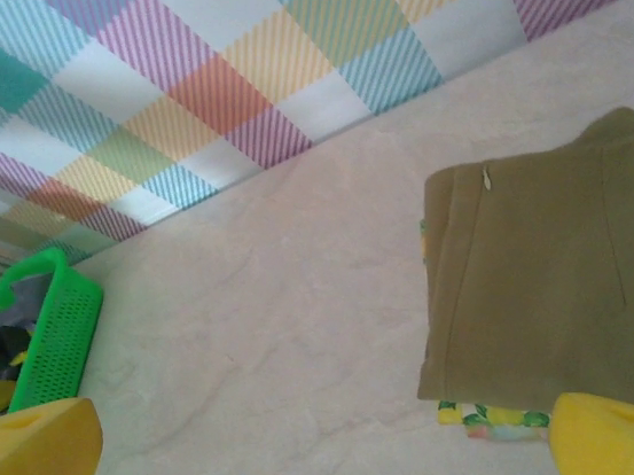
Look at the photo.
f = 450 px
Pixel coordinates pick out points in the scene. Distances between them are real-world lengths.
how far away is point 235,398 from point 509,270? ~32.7 centimeters
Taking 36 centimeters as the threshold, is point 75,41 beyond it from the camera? yes
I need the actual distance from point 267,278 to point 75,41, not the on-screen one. ~31.8 centimeters
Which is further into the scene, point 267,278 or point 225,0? point 267,278
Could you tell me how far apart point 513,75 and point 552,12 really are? ~6.4 centimeters
